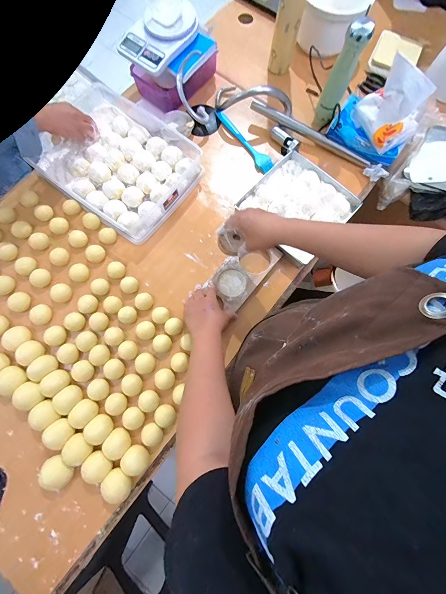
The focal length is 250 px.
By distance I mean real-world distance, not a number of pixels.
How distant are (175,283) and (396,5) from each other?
1.160 m

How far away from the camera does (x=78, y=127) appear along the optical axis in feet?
1.948

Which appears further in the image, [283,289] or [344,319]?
[283,289]

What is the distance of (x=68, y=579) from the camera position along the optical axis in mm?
470

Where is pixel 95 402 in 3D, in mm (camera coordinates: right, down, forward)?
(-272, 225, 530)

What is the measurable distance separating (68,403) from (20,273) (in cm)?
32.4

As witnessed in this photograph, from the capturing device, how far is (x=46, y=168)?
64.1cm

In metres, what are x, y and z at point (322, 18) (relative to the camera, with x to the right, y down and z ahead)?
(0.259, -0.726, 0.651)

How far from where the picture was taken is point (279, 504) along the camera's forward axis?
0.145 metres

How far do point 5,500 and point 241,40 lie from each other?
4.333 ft

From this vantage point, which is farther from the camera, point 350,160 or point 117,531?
point 117,531

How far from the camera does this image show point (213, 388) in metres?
0.359

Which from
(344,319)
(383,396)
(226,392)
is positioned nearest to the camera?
(383,396)

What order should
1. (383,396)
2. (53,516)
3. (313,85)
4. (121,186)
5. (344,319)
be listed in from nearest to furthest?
1. (383,396)
2. (344,319)
3. (53,516)
4. (121,186)
5. (313,85)

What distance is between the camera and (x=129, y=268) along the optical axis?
606 mm

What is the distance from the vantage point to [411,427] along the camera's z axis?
0.500 ft

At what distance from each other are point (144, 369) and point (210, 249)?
1.052 ft

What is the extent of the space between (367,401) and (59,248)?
2.236 feet

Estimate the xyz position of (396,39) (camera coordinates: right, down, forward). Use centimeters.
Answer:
(49.6, -73.6, 71.4)

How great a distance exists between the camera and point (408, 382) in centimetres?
16.6

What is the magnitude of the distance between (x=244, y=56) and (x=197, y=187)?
0.476 m

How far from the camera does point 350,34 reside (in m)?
0.517
